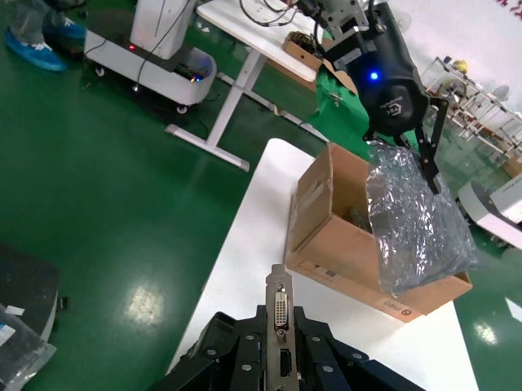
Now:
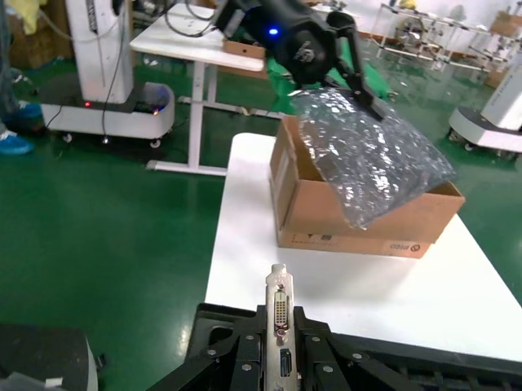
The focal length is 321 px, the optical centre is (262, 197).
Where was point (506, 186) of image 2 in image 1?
[488, 272]
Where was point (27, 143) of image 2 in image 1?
[59, 62]
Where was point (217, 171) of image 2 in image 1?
[232, 159]
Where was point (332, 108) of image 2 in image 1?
[402, 168]
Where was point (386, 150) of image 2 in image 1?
[433, 225]
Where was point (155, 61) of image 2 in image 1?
[207, 28]
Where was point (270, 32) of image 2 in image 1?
[371, 75]
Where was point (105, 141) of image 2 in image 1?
[135, 89]
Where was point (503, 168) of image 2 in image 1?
[491, 253]
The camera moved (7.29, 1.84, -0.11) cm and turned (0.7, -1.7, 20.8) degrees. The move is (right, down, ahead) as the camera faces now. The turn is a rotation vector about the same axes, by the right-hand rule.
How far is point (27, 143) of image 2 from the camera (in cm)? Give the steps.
In image 1: (59, 62)
Lens distortion: small
Corrected for the turn = (59, 62) rotated by (-0.7, 1.7, -20.8) degrees = (40, 146)
Disparity in x = 40 − 27 = 13 px
Pixels from centre = 40 − 262 = -222 px
Depth = (focal length × move right − pixels from centre × move ahead) ÷ disparity = (321 × 7.29 − (-222) × (-0.11)) ÷ 13 = (2340.09 − 24.42) ÷ 13 = 2315.67 ÷ 13 = 178.1 cm
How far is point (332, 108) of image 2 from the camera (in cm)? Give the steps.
In image 1: (402, 168)
Lens distortion: small
Corrected for the turn = (402, 168) rotated by (-0.7, 1.7, -20.8) degrees = (394, 121)
Disparity in x = 394 − 332 = 62 px
Pixels from centre = 394 − 262 = 132 px
Depth = (focal length × move right − pixels from centre × move ahead) ÷ disparity = (321 × 7.29 − 132 × (-0.11)) ÷ 62 = (2340.09 − (-14.52)) ÷ 62 = 2354.61 ÷ 62 = 38.0 cm
